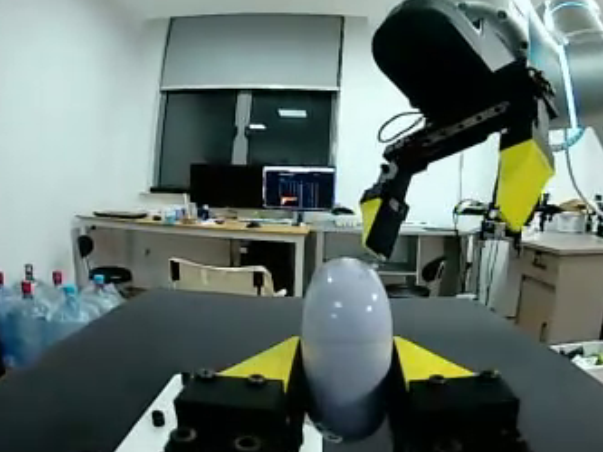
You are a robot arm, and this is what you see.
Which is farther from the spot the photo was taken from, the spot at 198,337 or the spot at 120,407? the spot at 198,337
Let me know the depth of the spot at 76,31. roughly 2.10m
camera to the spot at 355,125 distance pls roughly 2.94m
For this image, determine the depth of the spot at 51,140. roughly 2.08m
